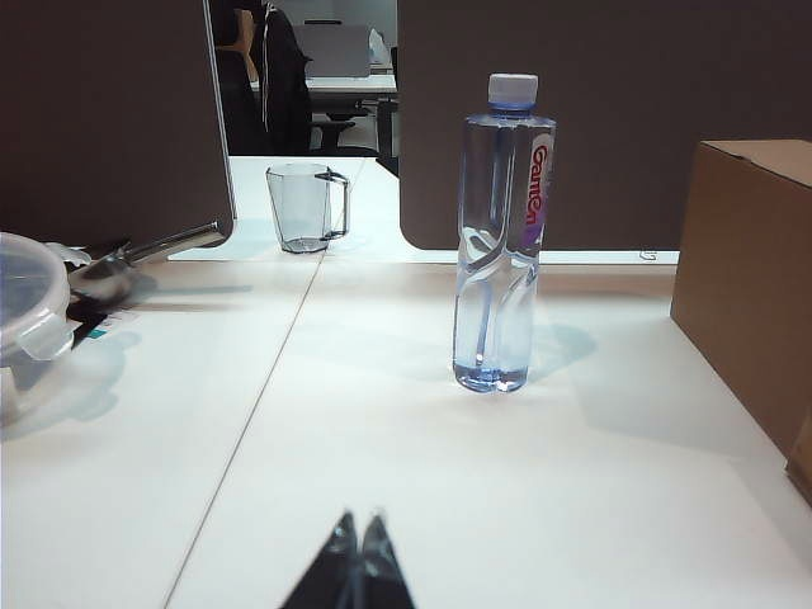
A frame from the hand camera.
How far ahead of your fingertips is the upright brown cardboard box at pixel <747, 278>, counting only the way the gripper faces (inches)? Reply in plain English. Roughly 12.8 in.
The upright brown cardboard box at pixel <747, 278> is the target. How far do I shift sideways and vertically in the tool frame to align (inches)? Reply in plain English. You'd move 10.0 in to the right and 4.4 in down.
